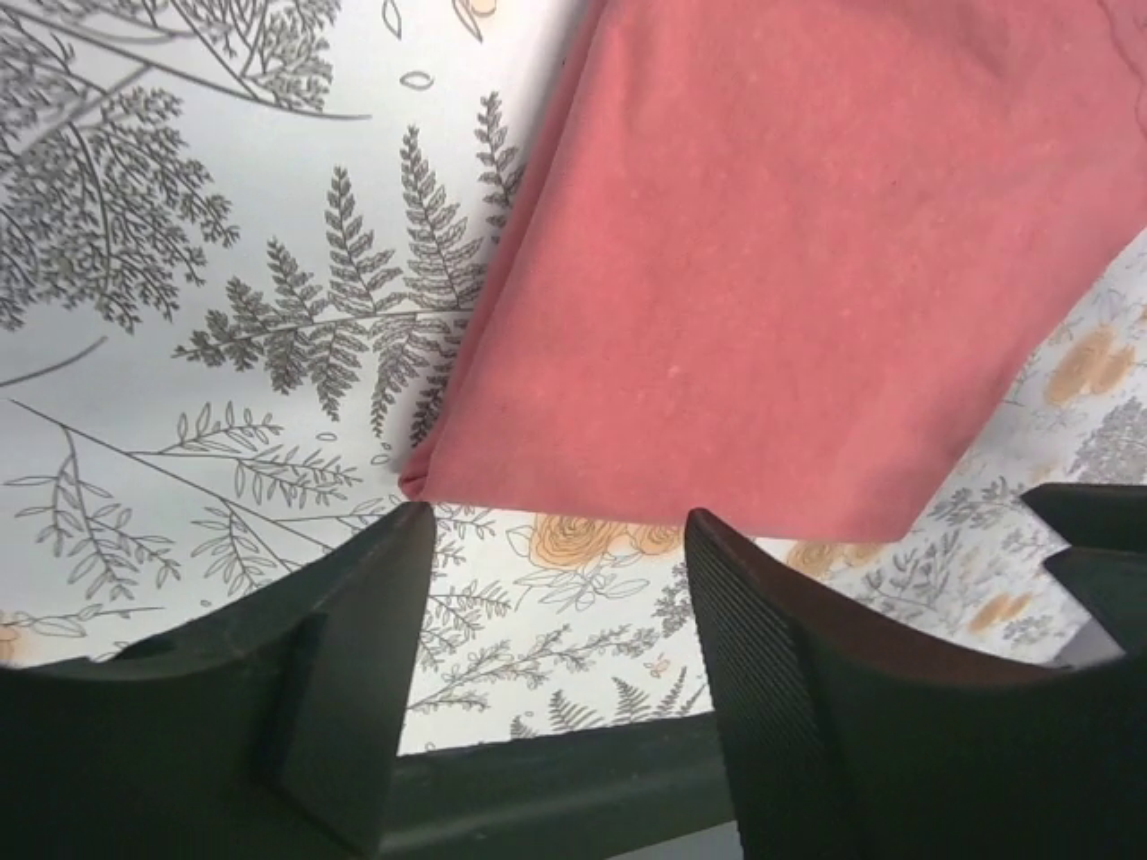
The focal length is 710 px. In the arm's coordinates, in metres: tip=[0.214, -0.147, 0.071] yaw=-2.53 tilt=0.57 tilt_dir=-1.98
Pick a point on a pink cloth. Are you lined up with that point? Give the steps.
Pink cloth: at (807, 223)
Spot straight below the gripper: (472, 421)
Offset right in the picture: about 0.108 m
Offset up in the picture: about 0.036 m
Picture right, in the arm's axes = (cos(yaw), sin(yaw)) = (cos(-2.53), sin(-2.53)) = (-0.819, -0.574)
Picture up, in the arm's axes = (-sin(yaw), cos(yaw)) = (0.574, -0.819)
Move = offset right * picture right + offset up * picture up = 0.108 * (-0.819, -0.574) + 0.036 * (0.574, -0.819) = (-0.068, -0.091) m
Target = tip + move = (0.214, -0.147) + (-0.068, -0.091) = (0.146, -0.238) m
Length of the move = sqrt((-0.068)^2 + (-0.091)^2) = 0.114 m
Lined up (within 0.02 m)? 0.114 >= 0.02, so no
